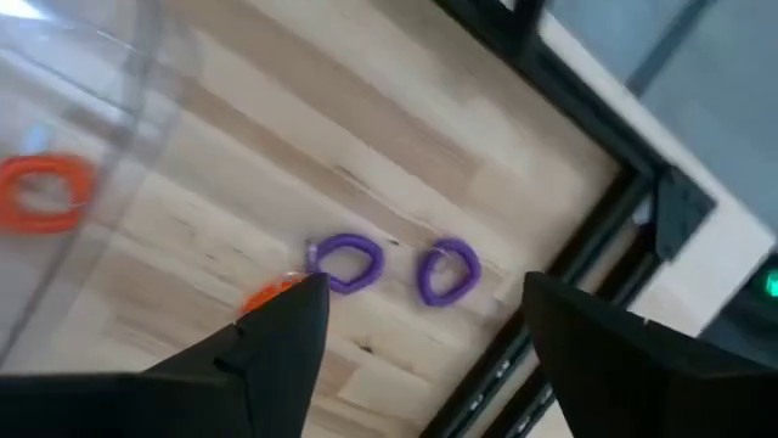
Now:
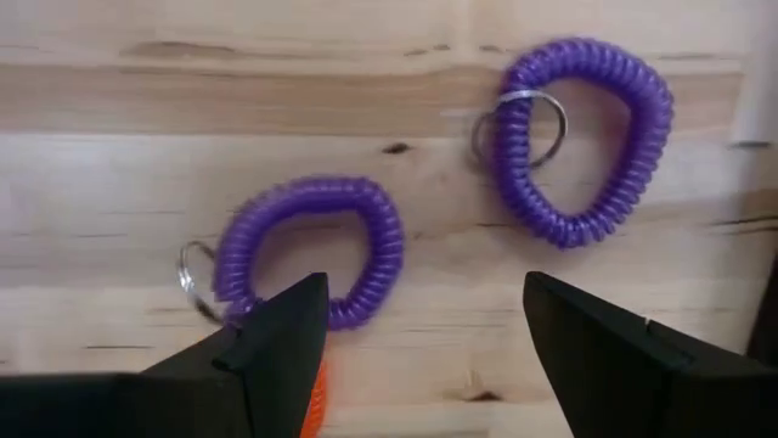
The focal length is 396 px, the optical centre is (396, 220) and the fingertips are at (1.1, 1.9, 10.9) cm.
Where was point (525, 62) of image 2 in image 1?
[447, 242]
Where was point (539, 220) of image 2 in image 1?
[425, 291]
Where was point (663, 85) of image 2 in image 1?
[481, 268]
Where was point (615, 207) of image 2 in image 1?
[450, 299]
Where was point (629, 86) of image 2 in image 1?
[471, 264]
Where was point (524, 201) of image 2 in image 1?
[424, 282]
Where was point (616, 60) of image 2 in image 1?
[471, 254]
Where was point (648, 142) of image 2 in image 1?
[470, 283]
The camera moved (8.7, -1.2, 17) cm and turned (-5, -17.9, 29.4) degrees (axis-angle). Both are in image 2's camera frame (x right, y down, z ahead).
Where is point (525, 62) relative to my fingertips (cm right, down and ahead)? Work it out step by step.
In image 1: (447, 242)
Lens distortion: small
Without the rotation = (447, 242) rotated by (5, 17.9, -29.4) degrees = (573, 145)
Shift in y = 145 - 62 = 83 px
Pixels from centre = 145 - 220 = -75 px
Depth = (focal length * move down - pixels from centre * move ahead) / shift = (396 * (-1.2) - (-75) * 17) / 83 = (-475.2 - (-1275)) / 83 = 799.8 / 83 = 9.6 cm
Right of the camera = (x - centre x) * depth / focal length = (525 - 396) * 9.6 / 396 = 3.1 cm
Down from the camera = (y - centre y) * depth / focal length = (62 - 220) * 9.6 / 396 = -3.8 cm
Offset = (right, down, depth) - fingertips = (3.1, -3.8, 9.6) - (1.1, 1.9, 10.9) = (2.0, -5.7, -1.3) cm
Would the fingertips close on that exact spot? no
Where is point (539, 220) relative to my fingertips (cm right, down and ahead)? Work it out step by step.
In image 1: (425, 291)
Lens distortion: small
Without the rotation = (425, 291) rotated by (5, 17.9, -29.4) degrees = (576, 204)
Shift in x = 576 - 539 = 37 px
Pixels from centre = 576 - 396 = 180 px
Depth = (focal length * move right - pixels from centre * move ahead) / shift = (396 * 8.7 - 180 * 17) / 37 = (3445.2 - 3060) / 37 = 385.2 / 37 = 10.4 cm
Right of the camera = (x - centre x) * depth / focal length = (539 - 396) * 10.4 / 396 = 3.8 cm
Down from the camera = (y - centre y) * depth / focal length = (220 - 220) * 10.4 / 396 = 0.0 cm
Offset = (right, down, depth) - fingertips = (3.8, 0.0, 10.4) - (1.1, 1.9, 10.9) = (2.7, -1.9, -0.5) cm
Would the fingertips close on that exact spot? no
